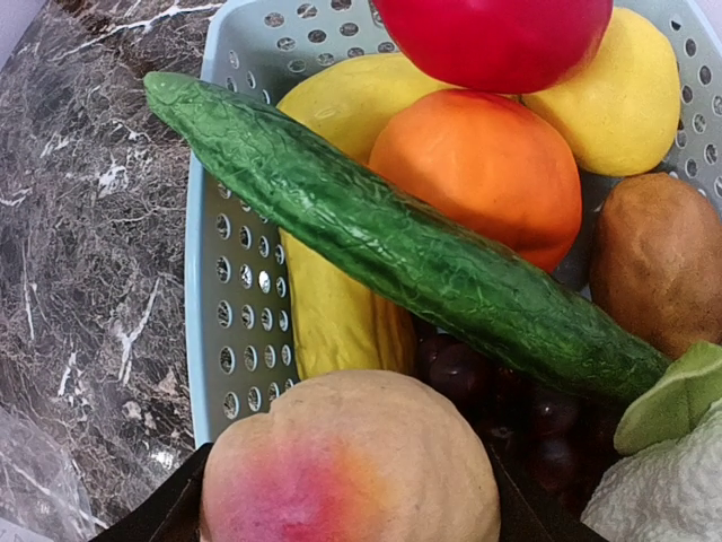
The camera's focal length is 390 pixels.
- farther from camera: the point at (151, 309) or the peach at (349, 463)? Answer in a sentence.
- The point at (151, 309) is farther.
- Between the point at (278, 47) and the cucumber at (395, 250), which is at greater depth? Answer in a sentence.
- I think the point at (278, 47).
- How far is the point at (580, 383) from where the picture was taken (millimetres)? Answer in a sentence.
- I'd estimate 89 mm.
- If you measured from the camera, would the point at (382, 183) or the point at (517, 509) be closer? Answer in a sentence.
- The closer one is the point at (517, 509).
